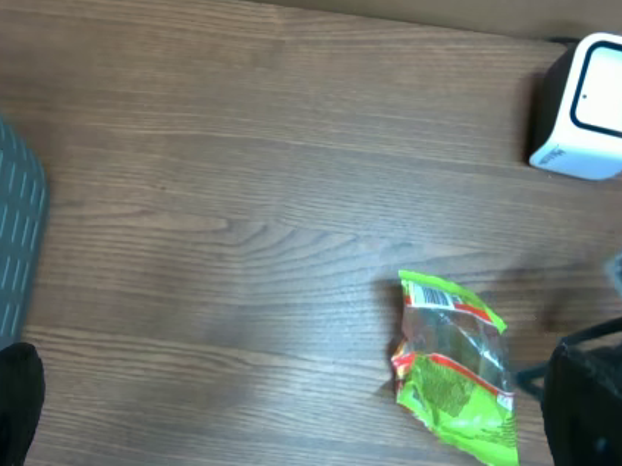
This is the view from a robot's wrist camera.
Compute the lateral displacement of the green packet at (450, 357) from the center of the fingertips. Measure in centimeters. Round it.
Best guess: 14cm to the right.

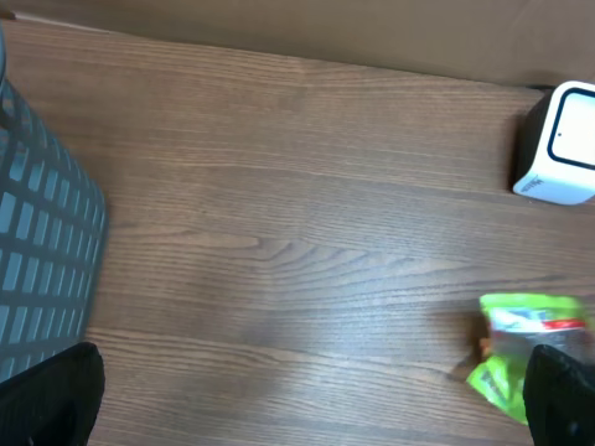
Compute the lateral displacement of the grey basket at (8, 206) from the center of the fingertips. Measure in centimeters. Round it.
Best guess: 21cm to the left.

